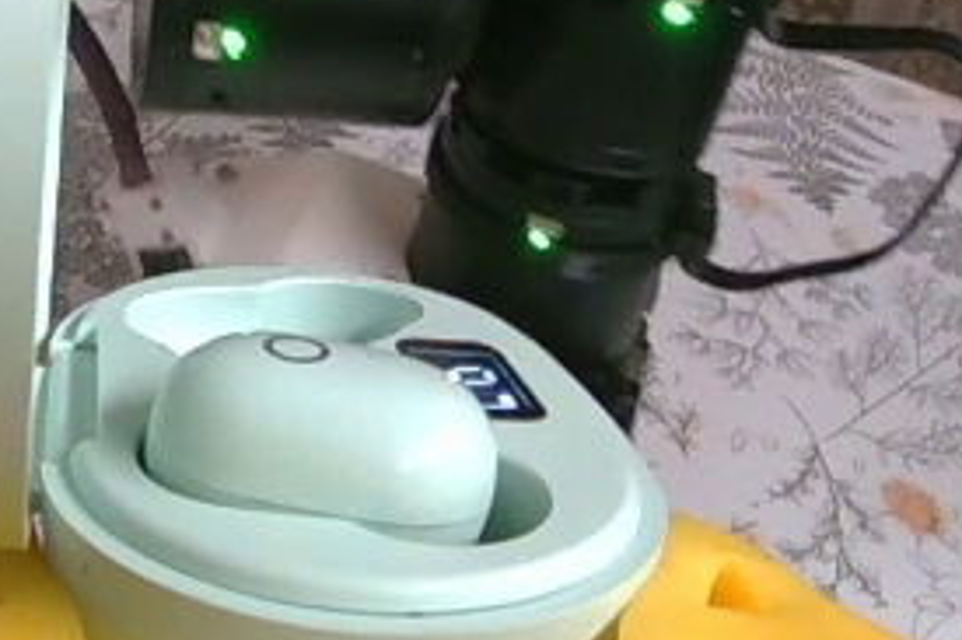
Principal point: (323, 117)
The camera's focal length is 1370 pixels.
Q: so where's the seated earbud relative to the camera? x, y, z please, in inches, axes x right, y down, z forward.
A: -0.1, 0.7, 3.2
